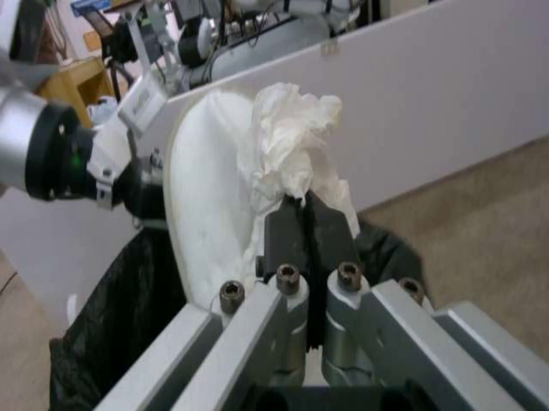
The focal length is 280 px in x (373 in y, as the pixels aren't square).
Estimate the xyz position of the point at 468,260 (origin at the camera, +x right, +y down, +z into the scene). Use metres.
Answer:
(0.483, 0.098, 0.687)

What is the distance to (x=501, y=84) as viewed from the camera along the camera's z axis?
2.695ft

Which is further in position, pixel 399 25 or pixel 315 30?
pixel 315 30

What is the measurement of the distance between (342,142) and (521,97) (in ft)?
1.917

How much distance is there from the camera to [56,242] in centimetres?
72.3

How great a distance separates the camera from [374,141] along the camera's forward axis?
806mm

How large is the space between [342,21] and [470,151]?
55.8cm

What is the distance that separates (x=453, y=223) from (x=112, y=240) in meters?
0.946

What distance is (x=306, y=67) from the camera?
699 millimetres

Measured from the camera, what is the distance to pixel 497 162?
910mm

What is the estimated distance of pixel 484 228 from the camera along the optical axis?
74.1 cm

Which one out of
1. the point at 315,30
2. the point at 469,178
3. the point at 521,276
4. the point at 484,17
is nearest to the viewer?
the point at 521,276

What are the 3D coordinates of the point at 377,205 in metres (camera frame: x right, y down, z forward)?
(0.326, -0.006, 0.885)

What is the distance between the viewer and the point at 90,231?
2.393 feet

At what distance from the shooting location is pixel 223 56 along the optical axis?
1.112m

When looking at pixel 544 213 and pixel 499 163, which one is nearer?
pixel 544 213

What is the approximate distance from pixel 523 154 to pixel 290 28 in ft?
2.893

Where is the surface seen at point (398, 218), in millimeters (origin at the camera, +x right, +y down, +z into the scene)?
(379, 25, 851)

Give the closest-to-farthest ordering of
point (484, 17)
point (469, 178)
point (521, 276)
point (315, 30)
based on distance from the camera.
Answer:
point (521, 276) < point (484, 17) < point (469, 178) < point (315, 30)

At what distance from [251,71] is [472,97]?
0.658m

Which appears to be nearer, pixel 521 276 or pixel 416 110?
pixel 521 276

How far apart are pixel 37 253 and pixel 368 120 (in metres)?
0.926

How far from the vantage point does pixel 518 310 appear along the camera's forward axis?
574 mm
